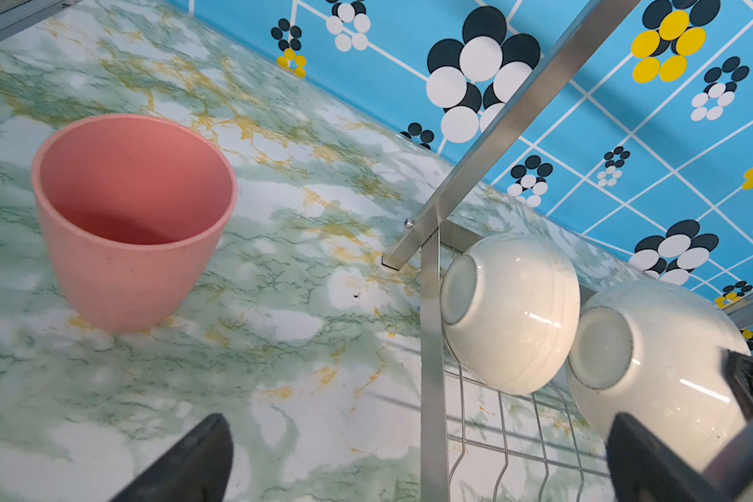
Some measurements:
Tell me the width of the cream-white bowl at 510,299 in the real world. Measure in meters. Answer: 0.104 m
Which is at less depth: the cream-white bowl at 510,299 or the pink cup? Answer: the pink cup
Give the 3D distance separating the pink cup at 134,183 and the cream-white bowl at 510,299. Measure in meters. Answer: 0.249 m
